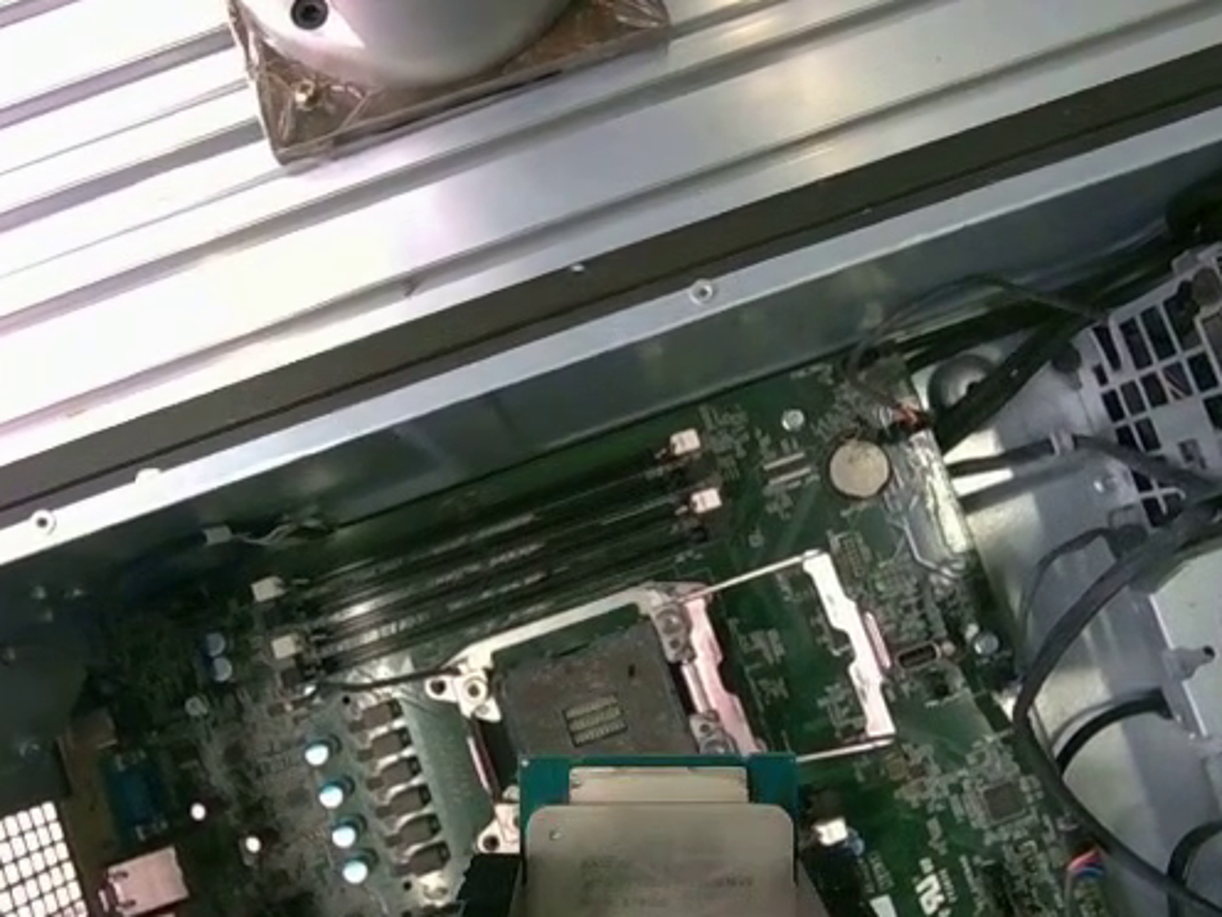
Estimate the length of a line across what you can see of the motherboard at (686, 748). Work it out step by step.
Actual span ≈ 30.4 cm
Edges: (109, 904), (1013, 660)
Span in pixels = sqrt((1013 - 109)^2 + (904 - 660)^2) = 936 px
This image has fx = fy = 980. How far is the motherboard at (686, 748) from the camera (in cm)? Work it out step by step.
Distance from the camera = focal length * actual span / span in pixels = 980 * 30.4 / 936 = 31.8 cm
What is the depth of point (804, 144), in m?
0.365
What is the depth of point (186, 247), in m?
0.372
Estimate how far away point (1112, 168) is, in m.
0.193
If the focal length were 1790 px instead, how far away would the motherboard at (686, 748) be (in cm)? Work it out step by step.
Distance from the camera = focal length * actual span / span in pixels = 1790 * 30.4 / 936 = 58.1 cm
